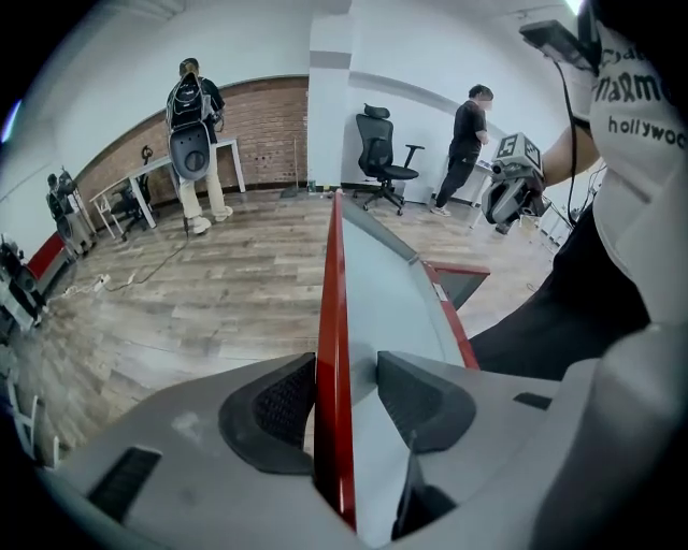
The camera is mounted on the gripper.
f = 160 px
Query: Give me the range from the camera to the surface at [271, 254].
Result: The camera is 107.5 centimeters from the surface at [271, 254].
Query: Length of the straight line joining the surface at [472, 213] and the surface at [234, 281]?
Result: It comes to 325.6 centimeters.
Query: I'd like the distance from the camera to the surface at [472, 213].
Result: 223.4 centimeters.
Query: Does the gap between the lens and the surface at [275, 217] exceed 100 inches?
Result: Nope.
